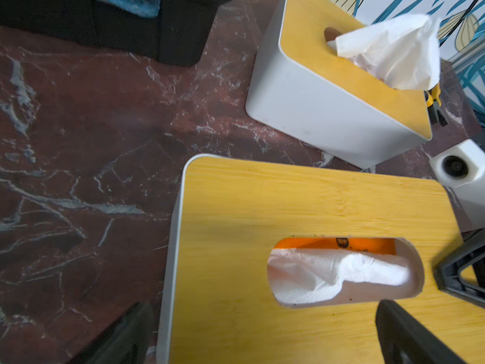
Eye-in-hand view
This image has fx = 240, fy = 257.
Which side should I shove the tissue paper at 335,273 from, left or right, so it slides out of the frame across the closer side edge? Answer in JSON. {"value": "left"}
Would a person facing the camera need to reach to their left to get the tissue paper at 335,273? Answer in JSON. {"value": "yes"}
